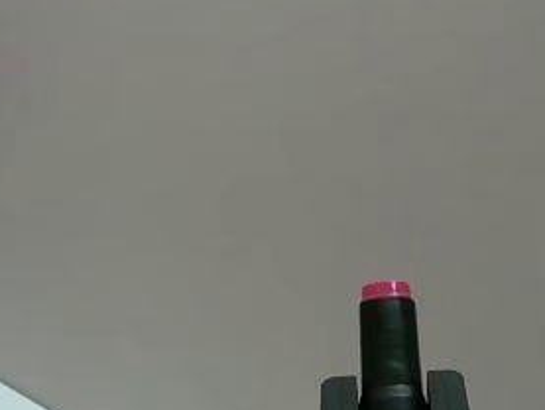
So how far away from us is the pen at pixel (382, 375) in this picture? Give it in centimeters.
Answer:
15.3
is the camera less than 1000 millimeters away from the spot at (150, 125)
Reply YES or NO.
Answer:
YES.
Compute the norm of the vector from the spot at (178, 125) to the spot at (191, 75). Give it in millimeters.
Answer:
32
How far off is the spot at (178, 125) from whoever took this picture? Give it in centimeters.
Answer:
48.1
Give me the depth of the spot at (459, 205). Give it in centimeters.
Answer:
37.4
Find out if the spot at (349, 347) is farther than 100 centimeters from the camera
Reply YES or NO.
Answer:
NO.
